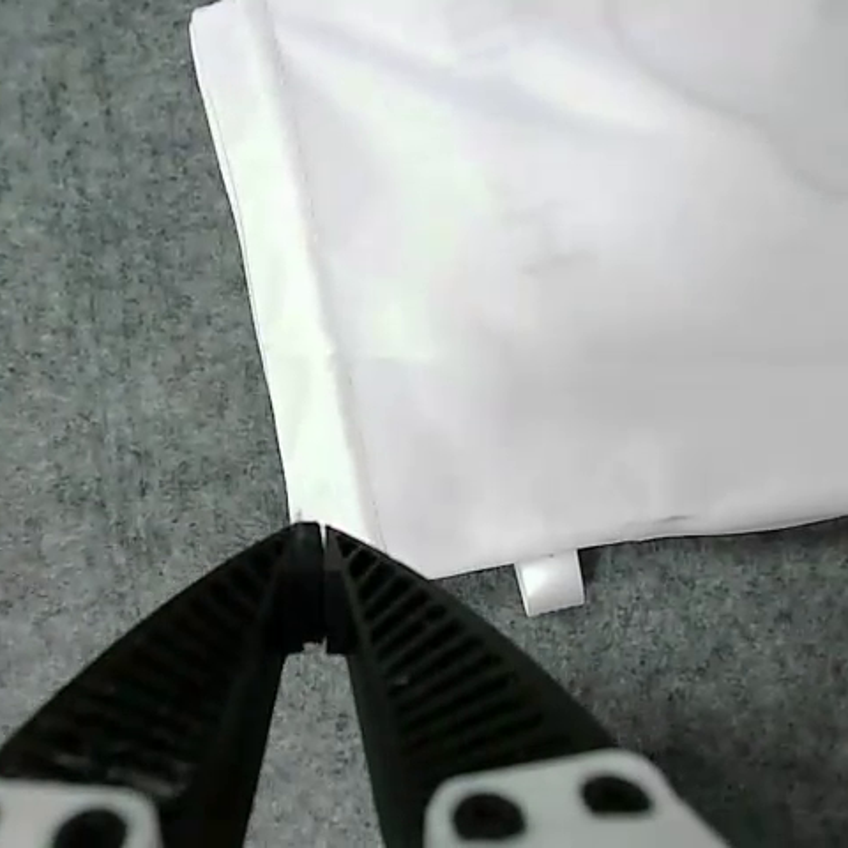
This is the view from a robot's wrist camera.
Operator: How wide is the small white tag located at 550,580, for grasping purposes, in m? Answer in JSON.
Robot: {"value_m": 0.015}
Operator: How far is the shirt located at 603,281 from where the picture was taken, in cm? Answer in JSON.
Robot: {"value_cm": 19.2}
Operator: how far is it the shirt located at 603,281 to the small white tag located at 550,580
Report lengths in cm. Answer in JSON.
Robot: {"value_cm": 7.3}
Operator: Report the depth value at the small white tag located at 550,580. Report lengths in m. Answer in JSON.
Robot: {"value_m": 0.194}
